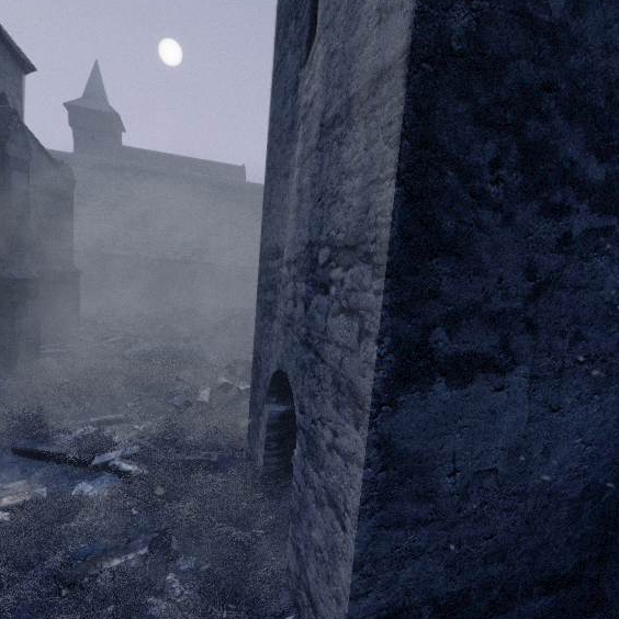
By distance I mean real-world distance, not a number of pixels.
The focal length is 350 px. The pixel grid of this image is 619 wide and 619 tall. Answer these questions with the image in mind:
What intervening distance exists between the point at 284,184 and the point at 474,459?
10.3 ft

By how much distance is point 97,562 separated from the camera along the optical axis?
311 centimetres

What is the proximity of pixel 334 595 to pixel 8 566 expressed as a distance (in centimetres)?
283

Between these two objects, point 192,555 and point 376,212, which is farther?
point 192,555

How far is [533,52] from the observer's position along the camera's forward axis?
202cm

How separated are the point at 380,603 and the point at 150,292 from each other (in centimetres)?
2052

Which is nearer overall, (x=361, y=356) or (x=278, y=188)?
(x=361, y=356)

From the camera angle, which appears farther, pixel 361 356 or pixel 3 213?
pixel 3 213

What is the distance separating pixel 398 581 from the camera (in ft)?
7.07

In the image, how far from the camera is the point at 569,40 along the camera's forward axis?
2092 millimetres

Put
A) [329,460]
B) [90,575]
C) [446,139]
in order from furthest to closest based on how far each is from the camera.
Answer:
[90,575] > [329,460] > [446,139]

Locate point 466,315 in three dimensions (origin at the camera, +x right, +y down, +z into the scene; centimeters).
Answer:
(93, 4, 208)

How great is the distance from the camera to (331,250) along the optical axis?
2562 mm

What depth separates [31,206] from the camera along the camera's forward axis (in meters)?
9.75

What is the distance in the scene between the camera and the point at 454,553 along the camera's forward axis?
2290mm

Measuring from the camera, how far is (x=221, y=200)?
81.7ft

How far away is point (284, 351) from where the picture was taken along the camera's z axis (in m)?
3.59

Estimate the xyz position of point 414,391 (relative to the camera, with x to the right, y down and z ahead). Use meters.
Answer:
(0.61, 0.48, 2.02)

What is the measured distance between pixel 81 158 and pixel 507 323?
28.6m

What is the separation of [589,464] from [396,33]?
10.5 ft

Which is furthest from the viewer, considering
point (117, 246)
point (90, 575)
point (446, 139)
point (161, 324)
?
point (117, 246)

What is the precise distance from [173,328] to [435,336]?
476 inches

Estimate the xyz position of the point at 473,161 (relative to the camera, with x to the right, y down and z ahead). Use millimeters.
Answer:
(898, -805, 1972)
